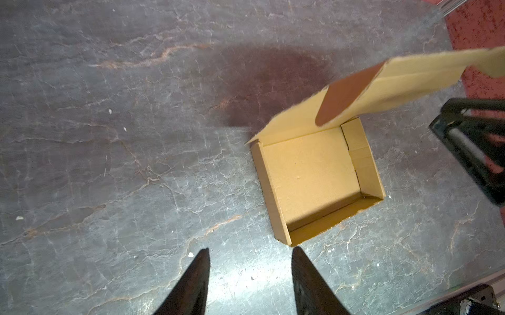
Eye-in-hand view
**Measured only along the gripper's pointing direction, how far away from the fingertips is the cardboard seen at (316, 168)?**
214 mm

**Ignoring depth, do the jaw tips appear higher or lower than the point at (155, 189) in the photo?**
lower

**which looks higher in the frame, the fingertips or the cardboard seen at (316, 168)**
the cardboard seen at (316, 168)

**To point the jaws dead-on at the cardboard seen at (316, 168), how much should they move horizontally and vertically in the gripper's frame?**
122 mm to the right; 75 mm down

